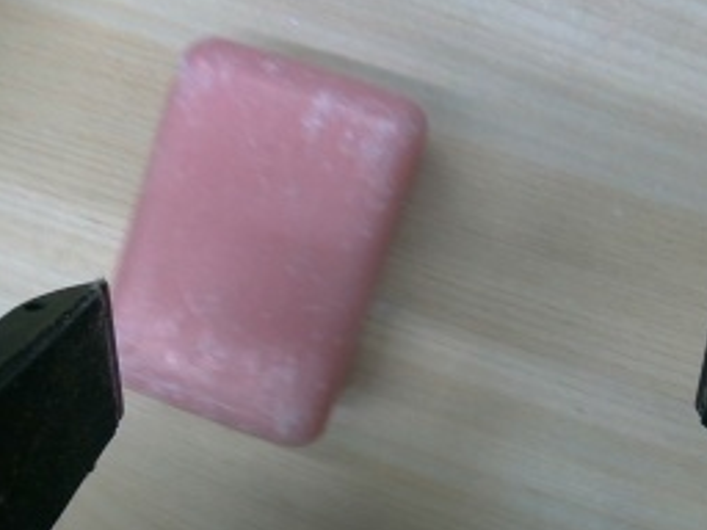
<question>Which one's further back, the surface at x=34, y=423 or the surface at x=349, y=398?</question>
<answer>surface at x=349, y=398</answer>
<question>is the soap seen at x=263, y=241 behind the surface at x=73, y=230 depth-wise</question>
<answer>No</answer>
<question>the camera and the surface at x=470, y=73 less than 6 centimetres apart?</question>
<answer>No</answer>
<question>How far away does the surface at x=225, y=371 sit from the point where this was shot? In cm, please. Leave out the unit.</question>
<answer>12.3</answer>
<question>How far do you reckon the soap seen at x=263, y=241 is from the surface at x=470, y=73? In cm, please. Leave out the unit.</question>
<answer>6.5</answer>
